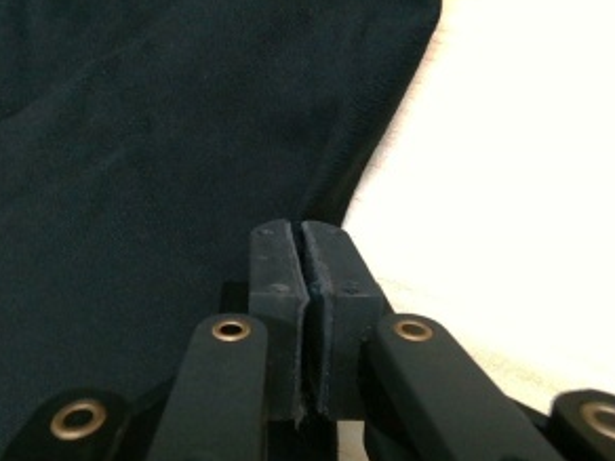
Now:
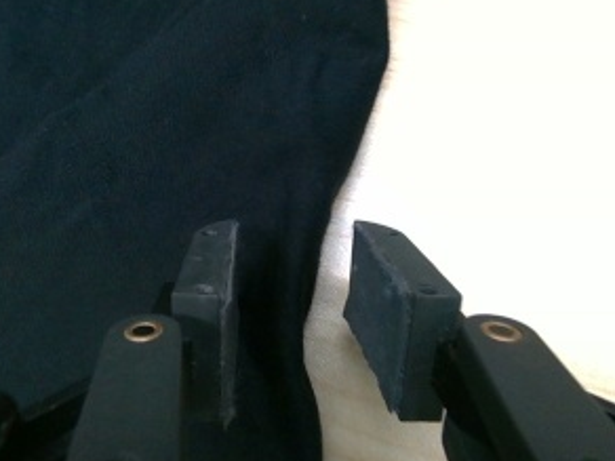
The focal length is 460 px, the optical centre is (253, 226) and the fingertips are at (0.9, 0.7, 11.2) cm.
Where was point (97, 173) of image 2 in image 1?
[133, 123]
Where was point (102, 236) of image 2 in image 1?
[134, 185]
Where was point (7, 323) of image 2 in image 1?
[30, 264]
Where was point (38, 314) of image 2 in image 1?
[67, 257]
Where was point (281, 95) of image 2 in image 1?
[322, 55]
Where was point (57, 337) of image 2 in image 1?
[80, 283]
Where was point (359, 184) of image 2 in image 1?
[387, 151]
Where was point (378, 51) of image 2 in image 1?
[428, 8]
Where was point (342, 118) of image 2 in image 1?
[382, 77]
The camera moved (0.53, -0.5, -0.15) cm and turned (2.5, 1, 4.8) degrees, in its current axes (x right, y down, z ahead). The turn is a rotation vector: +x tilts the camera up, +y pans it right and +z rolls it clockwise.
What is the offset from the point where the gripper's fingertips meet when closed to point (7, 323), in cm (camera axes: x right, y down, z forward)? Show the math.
In image 1: (30, 264)
Lens distortion: small
Corrected for the turn = (30, 264) rotated by (-2.5, -1, -4.8) degrees = (24, 304)
Shift in y = 304 - 323 = -19 px
Pixels from centre = 304 - 226 = 78 px
Depth = (focal length * move down - pixels from centre * move ahead) / shift = (460 * (-0.5) - 78 * (-0.15)) / (-19) = (-230 - (-11.7)) / (-19) = -218.3 / (-19) = 11.5 cm
Right of the camera = (x - centre x) * depth / focal length = (7 - 253) * 11.5 / 460 = -6.2 cm
Down from the camera = (y - centre y) * depth / focal length = (323 - 226) * 11.5 / 460 = 2.4 cm
From the fingertips = (right, down, depth) - fingertips = (-6.2, 2.4, 11.5) - (0.9, 0.7, 11.2) = (-7.1, 1.7, 0.3) cm
Between the fingers? no
